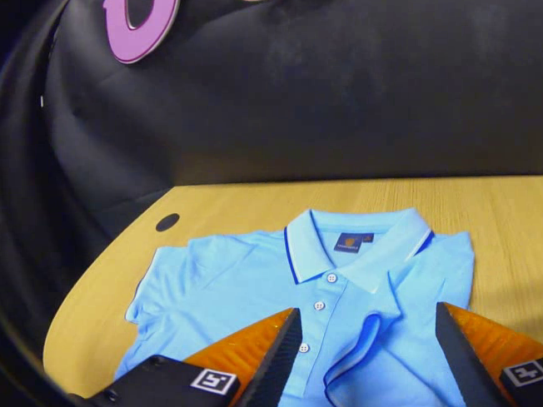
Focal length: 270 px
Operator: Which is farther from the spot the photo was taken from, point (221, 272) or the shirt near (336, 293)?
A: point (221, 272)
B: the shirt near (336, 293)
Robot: A
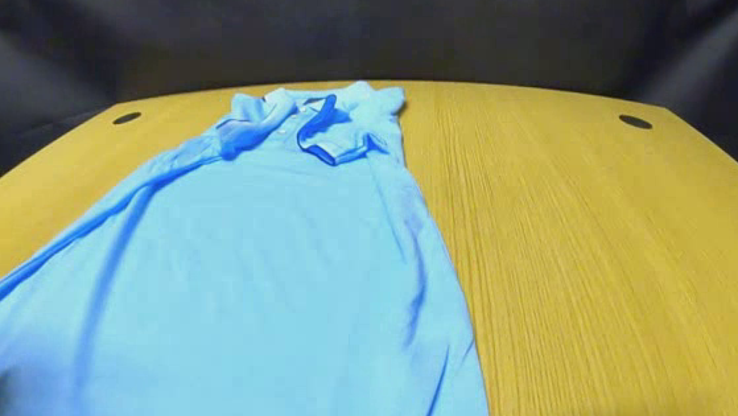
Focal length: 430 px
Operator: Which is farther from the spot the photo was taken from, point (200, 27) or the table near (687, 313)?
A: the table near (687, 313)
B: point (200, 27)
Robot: B
